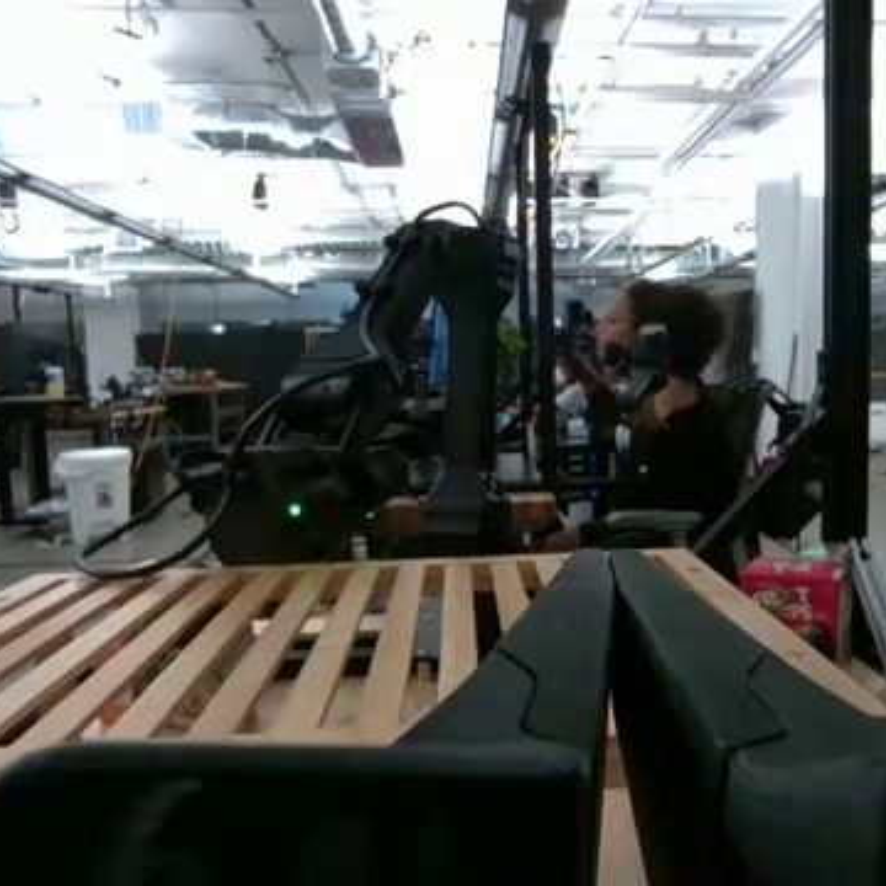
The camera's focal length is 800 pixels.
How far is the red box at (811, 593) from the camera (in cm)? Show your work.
Actual span: about 7.7 cm
Edges: (764, 557), (846, 620)
Span in the image = sqrt((846 - 764)^2 + (620 - 557)^2) = 103 px
Distance = focal length * actual span / span in the image = 800 * 7.7 / 103 = 59.8 cm
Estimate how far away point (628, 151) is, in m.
4.87
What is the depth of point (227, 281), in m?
5.21
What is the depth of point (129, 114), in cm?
450.2
